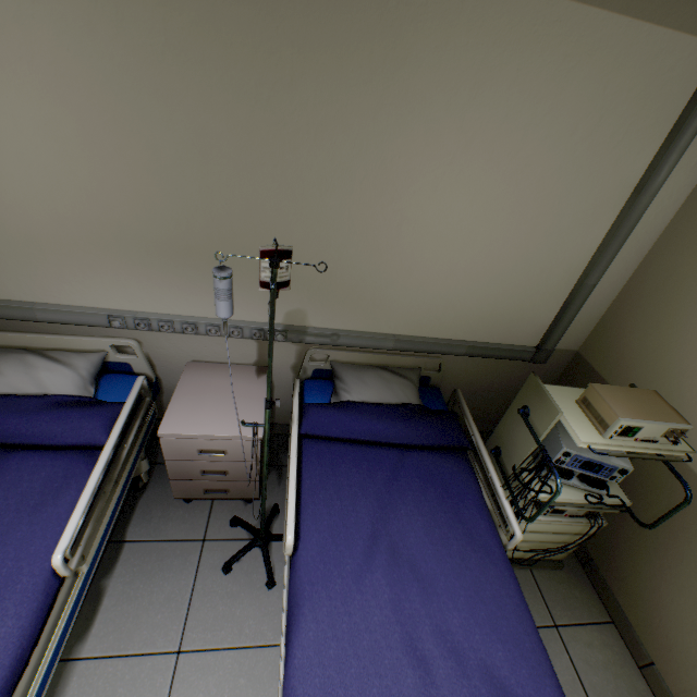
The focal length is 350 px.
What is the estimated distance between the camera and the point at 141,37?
1284 mm

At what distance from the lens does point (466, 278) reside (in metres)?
2.03

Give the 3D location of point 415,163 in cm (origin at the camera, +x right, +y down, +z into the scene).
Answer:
(31, -86, 163)

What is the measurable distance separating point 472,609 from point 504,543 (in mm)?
400

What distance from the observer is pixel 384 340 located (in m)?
2.20

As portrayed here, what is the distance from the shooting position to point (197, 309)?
78.6 inches

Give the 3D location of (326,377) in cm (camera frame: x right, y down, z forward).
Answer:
(-15, 19, 235)

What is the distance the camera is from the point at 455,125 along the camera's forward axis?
5.08ft

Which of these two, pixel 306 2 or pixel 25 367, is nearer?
pixel 306 2

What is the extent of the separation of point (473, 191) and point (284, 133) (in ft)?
3.06

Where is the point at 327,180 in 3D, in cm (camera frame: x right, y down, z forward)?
(-10, -79, 164)

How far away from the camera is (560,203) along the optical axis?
5.92ft

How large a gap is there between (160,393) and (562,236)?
2658 millimetres

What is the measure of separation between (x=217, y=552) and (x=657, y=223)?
10.1 ft

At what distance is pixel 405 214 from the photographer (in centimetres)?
177

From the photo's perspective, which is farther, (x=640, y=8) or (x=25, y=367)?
(x=25, y=367)

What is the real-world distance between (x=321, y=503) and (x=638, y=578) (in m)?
1.85

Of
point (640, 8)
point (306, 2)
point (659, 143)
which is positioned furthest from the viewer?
point (659, 143)

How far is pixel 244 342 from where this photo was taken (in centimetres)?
216

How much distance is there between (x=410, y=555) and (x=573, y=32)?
2.26 meters

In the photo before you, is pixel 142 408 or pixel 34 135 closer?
pixel 34 135

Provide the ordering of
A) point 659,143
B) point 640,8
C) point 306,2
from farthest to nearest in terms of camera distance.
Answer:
1. point 659,143
2. point 640,8
3. point 306,2

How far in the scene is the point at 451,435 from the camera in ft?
6.68
